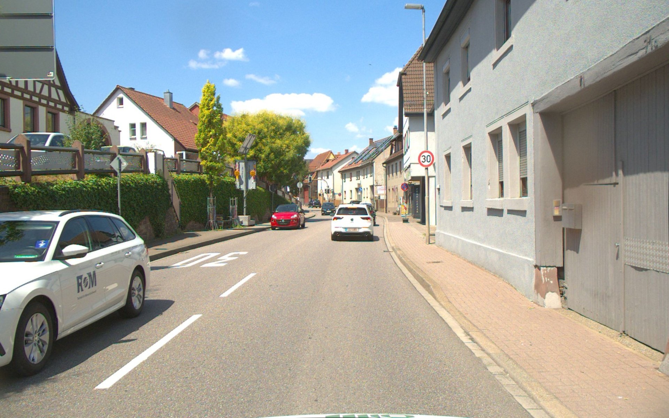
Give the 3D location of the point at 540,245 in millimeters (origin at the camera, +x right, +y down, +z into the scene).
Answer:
(3064, 575, 8601)

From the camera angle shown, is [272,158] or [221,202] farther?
[272,158]

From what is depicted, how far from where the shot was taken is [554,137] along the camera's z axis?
8433 millimetres

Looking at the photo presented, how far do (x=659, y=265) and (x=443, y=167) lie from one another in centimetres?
1154

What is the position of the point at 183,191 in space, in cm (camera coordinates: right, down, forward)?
(-785, -69, 2817)

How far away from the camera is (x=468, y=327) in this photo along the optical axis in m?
7.26

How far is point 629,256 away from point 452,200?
941 centimetres

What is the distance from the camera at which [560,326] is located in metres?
6.94

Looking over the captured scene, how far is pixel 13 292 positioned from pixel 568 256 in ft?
22.4

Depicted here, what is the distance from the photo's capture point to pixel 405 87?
121ft

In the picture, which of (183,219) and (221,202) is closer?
(183,219)

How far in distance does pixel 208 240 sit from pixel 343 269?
11.1 meters

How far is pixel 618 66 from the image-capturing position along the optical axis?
19.7 ft

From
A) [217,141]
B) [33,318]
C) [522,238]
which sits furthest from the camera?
[217,141]

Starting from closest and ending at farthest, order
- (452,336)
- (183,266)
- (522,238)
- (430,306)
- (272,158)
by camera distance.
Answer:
(452,336)
(430,306)
(522,238)
(183,266)
(272,158)

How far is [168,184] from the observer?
77.6 ft

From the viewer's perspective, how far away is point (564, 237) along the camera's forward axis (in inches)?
314

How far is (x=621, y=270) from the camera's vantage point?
6.76 meters

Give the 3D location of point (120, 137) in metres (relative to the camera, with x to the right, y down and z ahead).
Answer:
(-15.79, -4.64, 40.40)

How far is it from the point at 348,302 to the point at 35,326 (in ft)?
16.0

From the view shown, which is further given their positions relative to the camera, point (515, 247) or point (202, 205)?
point (202, 205)

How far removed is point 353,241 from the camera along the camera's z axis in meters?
22.1

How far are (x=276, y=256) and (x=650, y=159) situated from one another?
37.8ft
